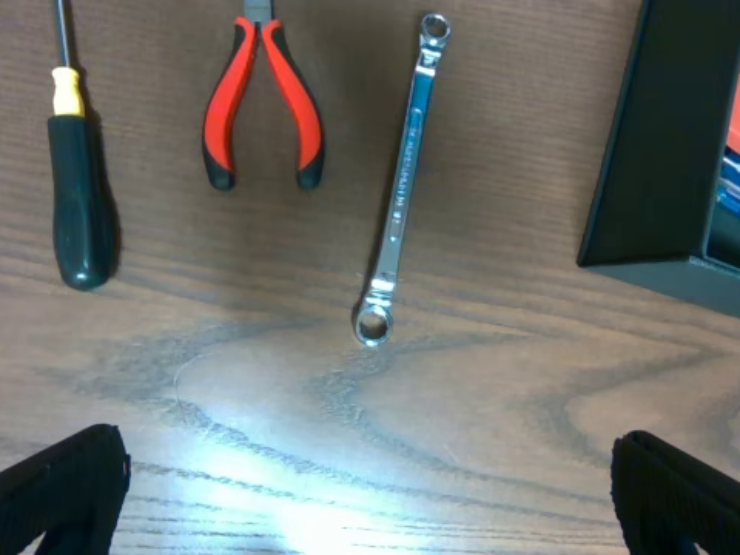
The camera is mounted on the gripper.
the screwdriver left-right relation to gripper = left
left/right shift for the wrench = right: 0.1 centimeters
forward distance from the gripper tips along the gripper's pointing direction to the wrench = 14.0 centimeters
